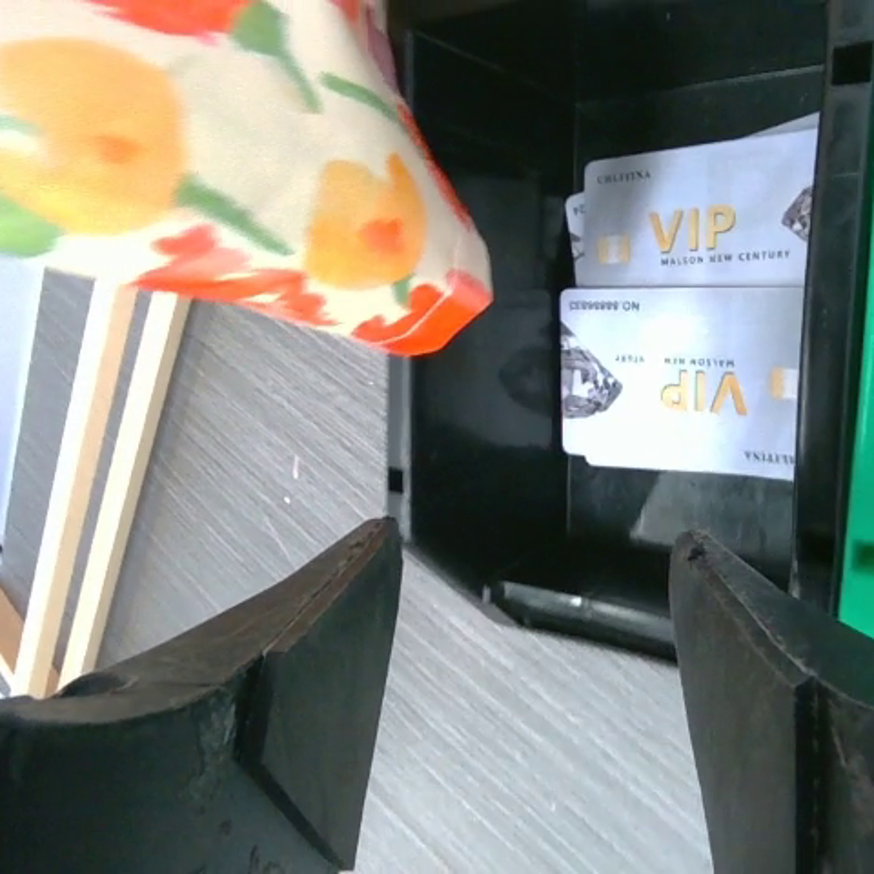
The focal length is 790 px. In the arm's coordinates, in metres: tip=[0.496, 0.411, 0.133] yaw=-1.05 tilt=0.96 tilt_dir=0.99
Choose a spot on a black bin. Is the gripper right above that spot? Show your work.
Black bin: at (548, 82)
Where the gripper would land: (726, 491)
Offset right in the image ≈ -0.049 m
Offset up in the image ≈ 0.122 m
Image right, in the arm's axes = (cos(yaw), sin(yaw)) = (cos(-1.05), sin(-1.05)) = (0.498, -0.867)
Image up, in the arm's axes = (-sin(yaw), cos(yaw)) = (0.867, 0.498)
Move = offset right × image right + offset up × image up = -0.049 × (0.498, -0.867) + 0.122 × (0.867, 0.498) = (0.081, 0.103) m
Target = tip + move = (0.496, 0.411) + (0.081, 0.103) = (0.577, 0.514) m
Length of the move = √(0.081² + 0.103²) = 0.131 m
Lined up (within 0.02 m)? 0.131 ≥ 0.02, so no
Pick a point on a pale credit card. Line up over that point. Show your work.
Pale credit card: at (678, 392)
Where the gripper would land: (726, 491)
Offset right in the image ≈ -0.014 m
Offset up in the image ≈ 0.030 m
Image right, in the arm's axes = (cos(yaw), sin(yaw)) = (cos(-1.05), sin(-1.05)) = (0.498, -0.867)
Image up, in the arm's axes = (-sin(yaw), cos(yaw)) = (0.867, 0.498)
Move = offset right × image right + offset up × image up = -0.014 × (0.498, -0.867) + 0.030 × (0.867, 0.498) = (0.019, 0.027) m
Target = tip + move = (0.496, 0.411) + (0.019, 0.027) = (0.515, 0.438) m
Length of the move = √(0.019² + 0.027²) = 0.033 m
Lined up before moving (within 0.02 m)? 0.033 ≥ 0.02, so no
